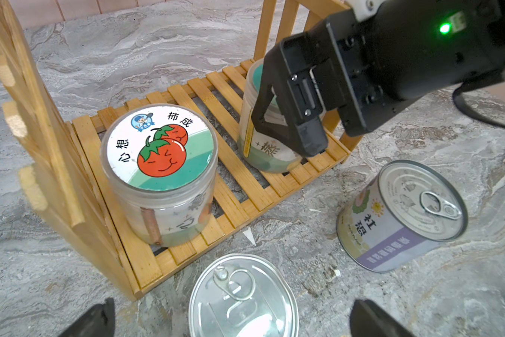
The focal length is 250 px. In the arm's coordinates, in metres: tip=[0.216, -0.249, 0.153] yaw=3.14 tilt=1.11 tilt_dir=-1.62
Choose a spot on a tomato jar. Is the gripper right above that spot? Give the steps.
Tomato jar: at (160, 145)
Spot straight below the gripper: (219, 334)
Gap right in the picture ≈ -0.048 m
Gap up in the picture ≈ 0.103 m
Picture right, in the arm's axes = (cos(yaw), sin(yaw)) = (cos(3.14), sin(3.14)) = (-1.000, 0.002)
Picture up, in the arm's axes = (-sin(yaw), cos(yaw)) = (-0.002, -1.000)
Move = gap right · picture right + gap up · picture up = -0.048 · (-1.000, 0.002) + 0.103 · (-0.002, -1.000) = (0.048, -0.103) m
Target = tip + move = (0.216, -0.249) + (0.048, -0.103) = (0.264, -0.352) m
Distance to move = √(0.048² + (-0.103)²) = 0.114 m
Lined up (within 0.02 m)? 0.114 ≥ 0.02, so no
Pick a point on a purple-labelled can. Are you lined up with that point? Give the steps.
Purple-labelled can: at (407, 214)
Spot straight below the gripper: (219, 334)
Gap right in the picture ≈ 0.150 m
Gap up in the picture ≈ 0.077 m
Picture right, in the arm's axes = (cos(yaw), sin(yaw)) = (cos(3.14), sin(3.14)) = (-1.000, 0.002)
Picture up, in the arm's axes = (-sin(yaw), cos(yaw)) = (-0.002, -1.000)
Move = gap right · picture right + gap up · picture up = 0.150 · (-1.000, 0.002) + 0.077 · (-0.002, -1.000) = (-0.150, -0.077) m
Target = tip + move = (0.216, -0.249) + (-0.150, -0.077) = (0.066, -0.326) m
Distance to move = √((-0.150)² + (-0.077)²) = 0.169 m
Lined up (within 0.02 m)? 0.169 ≥ 0.02, so no
